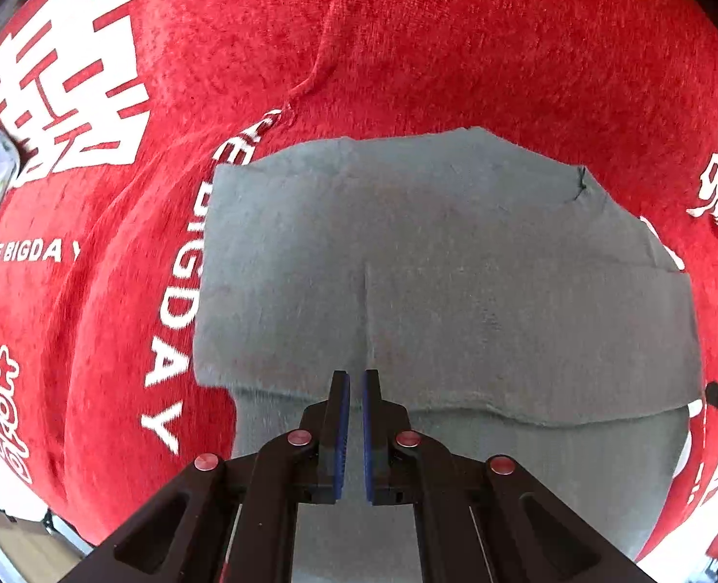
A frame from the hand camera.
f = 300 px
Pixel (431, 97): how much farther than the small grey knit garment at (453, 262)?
1.4 in

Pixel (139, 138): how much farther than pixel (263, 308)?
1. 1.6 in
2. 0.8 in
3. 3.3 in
3

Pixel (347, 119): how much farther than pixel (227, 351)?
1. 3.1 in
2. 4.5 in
1

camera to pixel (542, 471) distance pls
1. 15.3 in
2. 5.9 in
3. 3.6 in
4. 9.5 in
2

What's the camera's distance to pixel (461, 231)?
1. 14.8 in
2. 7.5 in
2

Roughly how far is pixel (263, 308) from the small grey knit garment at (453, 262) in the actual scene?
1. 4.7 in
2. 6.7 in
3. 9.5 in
1

